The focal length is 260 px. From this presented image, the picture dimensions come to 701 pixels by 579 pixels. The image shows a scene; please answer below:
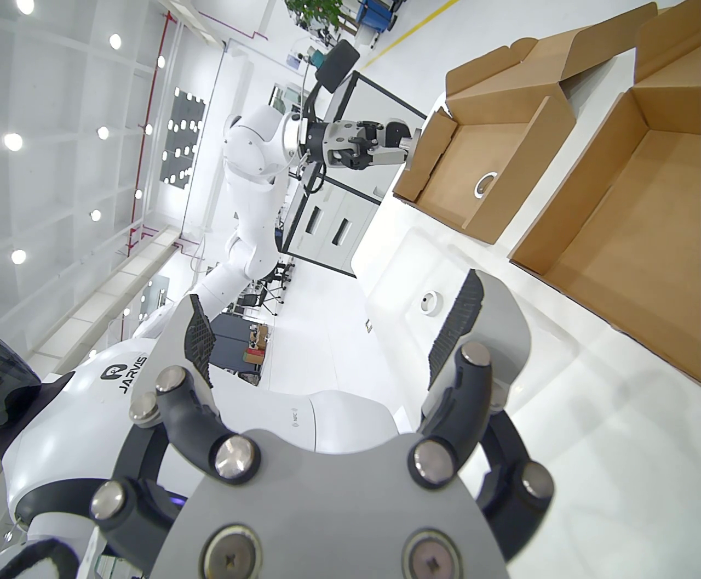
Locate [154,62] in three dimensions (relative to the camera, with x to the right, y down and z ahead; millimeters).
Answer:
(-3265, -3991, 4459)

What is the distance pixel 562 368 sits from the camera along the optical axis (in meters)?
0.282

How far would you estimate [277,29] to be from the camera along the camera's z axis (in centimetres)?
467.1

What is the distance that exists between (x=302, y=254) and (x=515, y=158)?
948 millimetres

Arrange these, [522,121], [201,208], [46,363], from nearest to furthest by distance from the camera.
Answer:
[522,121]
[46,363]
[201,208]

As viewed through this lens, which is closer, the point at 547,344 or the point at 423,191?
the point at 547,344

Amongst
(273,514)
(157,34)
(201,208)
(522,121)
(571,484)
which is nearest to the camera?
(273,514)

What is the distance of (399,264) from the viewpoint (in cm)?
51.5

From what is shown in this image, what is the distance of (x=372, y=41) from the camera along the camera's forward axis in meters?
4.460

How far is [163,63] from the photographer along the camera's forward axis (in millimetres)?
4658

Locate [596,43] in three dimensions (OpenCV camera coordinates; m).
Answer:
(0.349, -0.318, 0.294)

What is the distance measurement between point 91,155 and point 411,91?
4.821m

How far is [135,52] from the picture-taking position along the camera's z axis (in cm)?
387.8

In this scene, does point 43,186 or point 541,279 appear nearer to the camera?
point 541,279

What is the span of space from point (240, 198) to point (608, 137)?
0.533m

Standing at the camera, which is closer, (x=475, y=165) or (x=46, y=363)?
(x=475, y=165)

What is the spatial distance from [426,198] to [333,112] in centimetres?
60.5

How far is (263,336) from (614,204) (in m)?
6.100

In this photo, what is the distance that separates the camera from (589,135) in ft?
1.060

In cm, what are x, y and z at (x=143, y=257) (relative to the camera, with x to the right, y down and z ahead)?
(-409.3, -51.7, 551.9)

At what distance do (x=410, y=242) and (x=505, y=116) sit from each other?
0.291m

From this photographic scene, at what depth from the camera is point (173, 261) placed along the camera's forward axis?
601.1 cm

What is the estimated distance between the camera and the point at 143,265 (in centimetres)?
542.5
